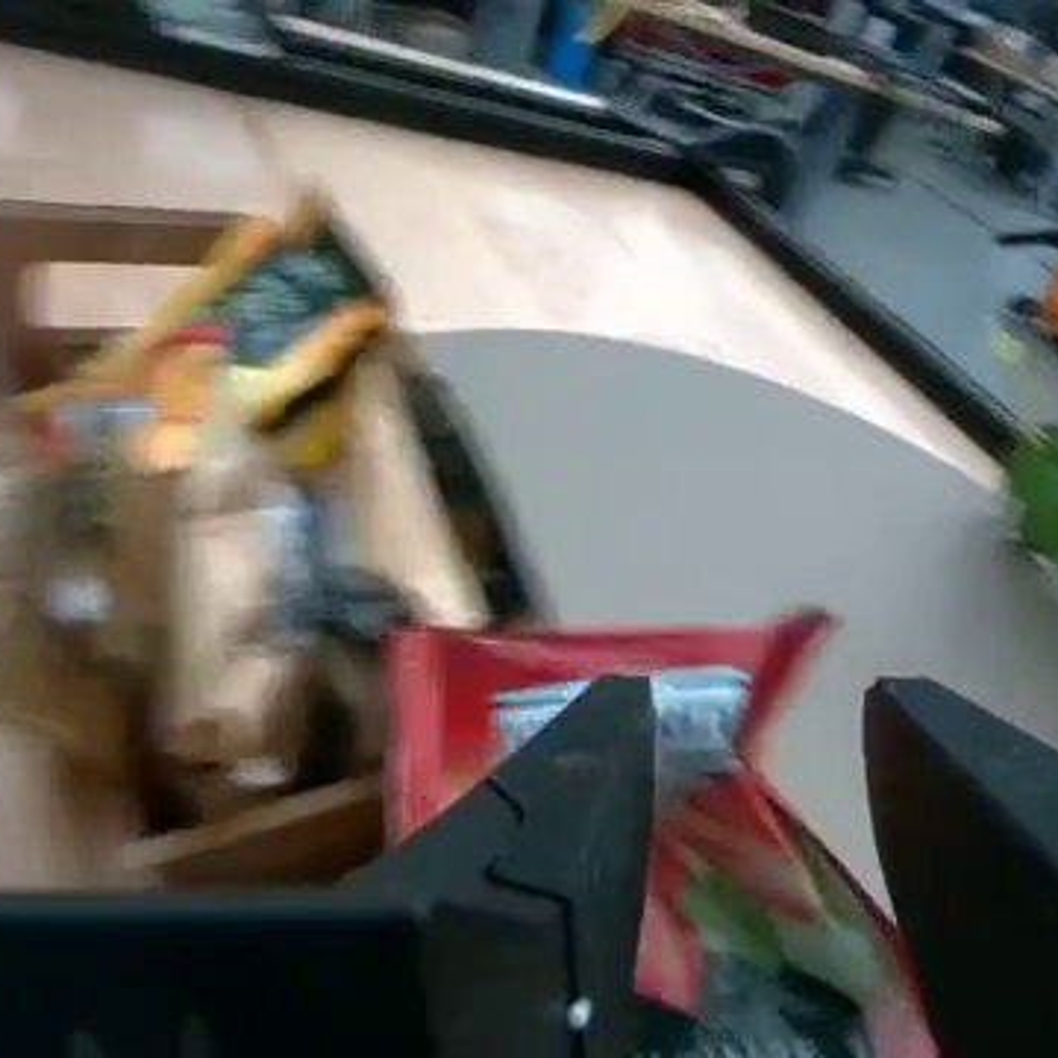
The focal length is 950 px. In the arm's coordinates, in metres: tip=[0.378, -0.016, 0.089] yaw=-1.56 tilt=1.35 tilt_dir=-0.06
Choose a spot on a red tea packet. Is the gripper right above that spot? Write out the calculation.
Red tea packet: at (709, 827)
Where the gripper would land: (727, 757)
Gap right in the picture ≈ 0.002 m
Gap up in the picture ≈ 0.000 m
Picture right, in the arm's axes = (cos(yaw), sin(yaw)) = (cos(-1.56), sin(-1.56)) = (0.011, -1.000)
Picture up, in the arm's axes = (-sin(yaw), cos(yaw)) = (1.000, 0.011)
Move = gap right × picture right + gap up × picture up = 0.002 × (0.011, -1.000) + 0.000 × (1.000, 0.011) = (0.000, -0.002) m
New position = tip + move = (0.378, -0.016) + (0.000, -0.002) = (0.378, -0.018) m
Distance to move = √(0.000² + (-0.002)²) = 0.002 m
Lined up (within 0.02 m)? 0.002 < 0.02, so yes
